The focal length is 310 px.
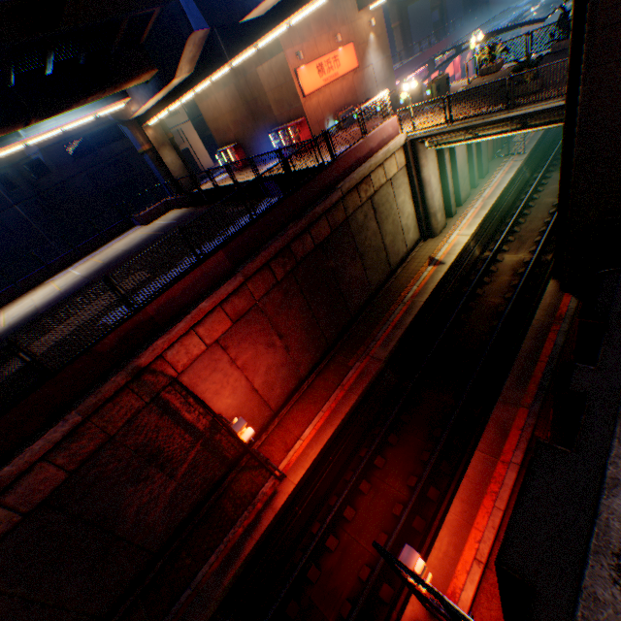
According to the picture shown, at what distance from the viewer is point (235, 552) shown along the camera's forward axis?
9945mm

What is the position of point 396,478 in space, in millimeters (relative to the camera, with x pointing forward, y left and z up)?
(10914, -3018, -5917)

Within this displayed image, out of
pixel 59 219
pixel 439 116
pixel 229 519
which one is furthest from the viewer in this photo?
pixel 59 219

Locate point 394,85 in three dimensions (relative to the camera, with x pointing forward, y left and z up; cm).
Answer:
(2788, -753, 2017)

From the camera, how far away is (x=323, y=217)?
520 inches

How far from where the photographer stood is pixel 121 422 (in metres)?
9.00

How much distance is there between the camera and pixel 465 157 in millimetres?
20031

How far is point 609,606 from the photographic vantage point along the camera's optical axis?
251cm

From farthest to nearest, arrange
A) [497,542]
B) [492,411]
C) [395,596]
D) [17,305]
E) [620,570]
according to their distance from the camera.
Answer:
[17,305], [492,411], [395,596], [497,542], [620,570]

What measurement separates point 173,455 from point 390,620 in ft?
25.5

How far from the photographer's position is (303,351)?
45.4ft

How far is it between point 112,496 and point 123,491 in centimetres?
30

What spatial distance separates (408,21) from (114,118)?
48.7 meters

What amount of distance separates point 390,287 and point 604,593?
49.8 feet

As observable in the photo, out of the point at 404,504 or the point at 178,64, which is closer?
the point at 404,504

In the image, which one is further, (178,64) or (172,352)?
(178,64)

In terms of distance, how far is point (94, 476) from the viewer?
877cm

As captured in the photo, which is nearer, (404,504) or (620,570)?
(620,570)

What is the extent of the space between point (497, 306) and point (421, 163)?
845 centimetres

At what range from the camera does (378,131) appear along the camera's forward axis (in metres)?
15.1

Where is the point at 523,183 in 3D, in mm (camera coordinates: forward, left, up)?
(22406, -15369, 9138)

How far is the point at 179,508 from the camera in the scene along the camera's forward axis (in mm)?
10844

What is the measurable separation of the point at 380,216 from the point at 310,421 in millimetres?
10664
